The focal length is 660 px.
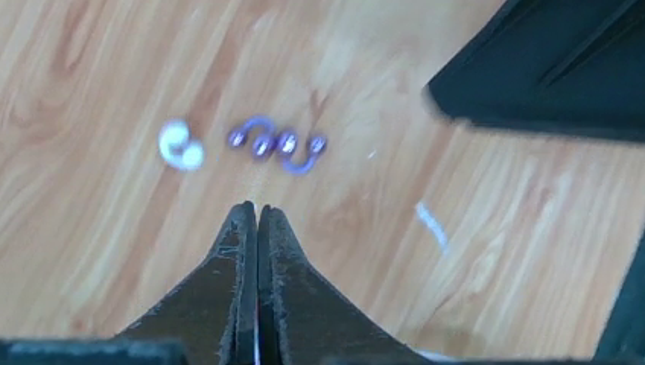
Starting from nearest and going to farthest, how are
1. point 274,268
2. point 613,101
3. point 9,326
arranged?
point 274,268 < point 613,101 < point 9,326

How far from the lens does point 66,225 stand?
0.394 meters

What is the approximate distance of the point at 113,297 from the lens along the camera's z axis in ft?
1.286

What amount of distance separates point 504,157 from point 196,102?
0.188 meters

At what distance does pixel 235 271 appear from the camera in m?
0.103

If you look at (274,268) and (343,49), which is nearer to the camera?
(274,268)

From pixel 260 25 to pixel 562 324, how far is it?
0.251 meters

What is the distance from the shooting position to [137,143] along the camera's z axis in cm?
39.8

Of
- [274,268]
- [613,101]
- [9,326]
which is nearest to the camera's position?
[274,268]

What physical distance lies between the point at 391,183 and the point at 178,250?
13.4 centimetres

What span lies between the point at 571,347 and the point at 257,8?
0.273 metres

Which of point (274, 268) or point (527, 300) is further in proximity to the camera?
point (527, 300)

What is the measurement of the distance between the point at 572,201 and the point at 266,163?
0.182 meters

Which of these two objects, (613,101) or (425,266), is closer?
(613,101)

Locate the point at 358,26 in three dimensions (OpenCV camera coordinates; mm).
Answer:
(21, -97, 405)

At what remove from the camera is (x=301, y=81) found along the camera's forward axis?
402 millimetres

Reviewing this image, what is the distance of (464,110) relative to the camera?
195mm

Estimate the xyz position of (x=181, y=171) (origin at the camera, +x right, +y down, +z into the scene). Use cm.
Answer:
(-8.7, -0.7, 39.7)

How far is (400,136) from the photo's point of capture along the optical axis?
0.401m

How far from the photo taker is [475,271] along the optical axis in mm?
397

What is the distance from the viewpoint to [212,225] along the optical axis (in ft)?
1.299

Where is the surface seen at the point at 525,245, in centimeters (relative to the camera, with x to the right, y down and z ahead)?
(11.7, 3.6, 39.9)

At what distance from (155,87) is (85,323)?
0.491ft
